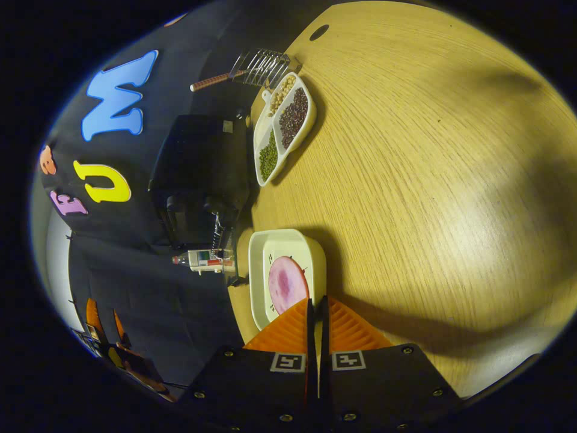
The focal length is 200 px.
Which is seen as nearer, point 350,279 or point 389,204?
point 389,204

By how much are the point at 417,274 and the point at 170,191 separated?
321mm

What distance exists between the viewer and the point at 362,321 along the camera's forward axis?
3.67 inches

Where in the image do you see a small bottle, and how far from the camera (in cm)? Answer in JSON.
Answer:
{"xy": [182, 260], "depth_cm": 66.3}

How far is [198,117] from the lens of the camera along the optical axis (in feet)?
1.15

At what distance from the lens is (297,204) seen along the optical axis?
0.21 meters

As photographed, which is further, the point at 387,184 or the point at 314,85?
the point at 314,85

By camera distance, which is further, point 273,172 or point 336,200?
point 273,172

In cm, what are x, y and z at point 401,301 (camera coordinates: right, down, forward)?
(6.7, 5.9, 9.2)

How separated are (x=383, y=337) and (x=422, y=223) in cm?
7.3

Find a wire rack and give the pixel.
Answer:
(261, 64)

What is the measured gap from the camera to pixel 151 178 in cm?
25.0

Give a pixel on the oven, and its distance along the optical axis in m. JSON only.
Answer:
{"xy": [199, 174], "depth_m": 0.291}

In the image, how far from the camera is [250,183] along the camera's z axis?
14.71 inches

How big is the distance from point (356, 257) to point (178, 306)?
5.477ft

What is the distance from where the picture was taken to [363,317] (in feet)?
0.39

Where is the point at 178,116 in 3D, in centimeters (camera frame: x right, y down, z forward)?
(-26.2, -25.6, 33.0)

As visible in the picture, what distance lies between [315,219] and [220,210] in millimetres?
224

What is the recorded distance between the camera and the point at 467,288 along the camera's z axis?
0.06 m

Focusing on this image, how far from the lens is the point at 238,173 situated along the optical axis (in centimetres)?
32.4

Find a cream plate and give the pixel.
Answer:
(261, 265)
